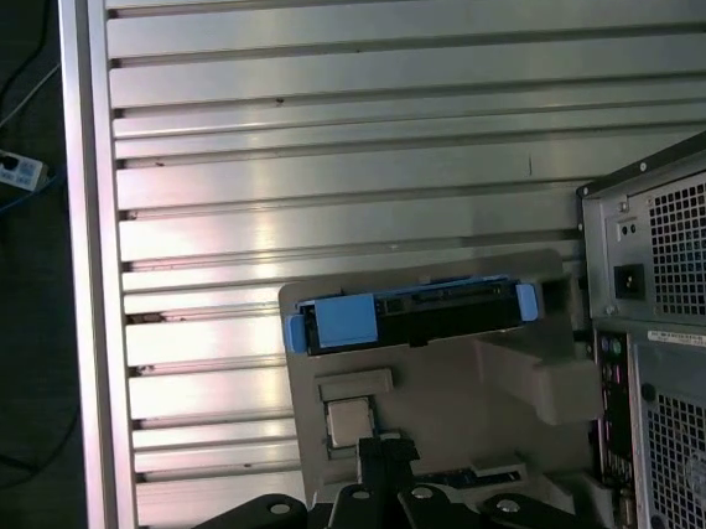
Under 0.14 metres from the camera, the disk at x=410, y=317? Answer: No
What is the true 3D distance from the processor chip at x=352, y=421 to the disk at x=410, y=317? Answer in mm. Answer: 162 millimetres
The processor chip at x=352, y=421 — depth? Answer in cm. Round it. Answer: 35 centimetres
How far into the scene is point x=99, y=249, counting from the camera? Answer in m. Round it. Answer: 0.38 metres
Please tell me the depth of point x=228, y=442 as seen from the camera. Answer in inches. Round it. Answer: 15 inches
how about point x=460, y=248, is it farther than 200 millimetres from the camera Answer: Yes
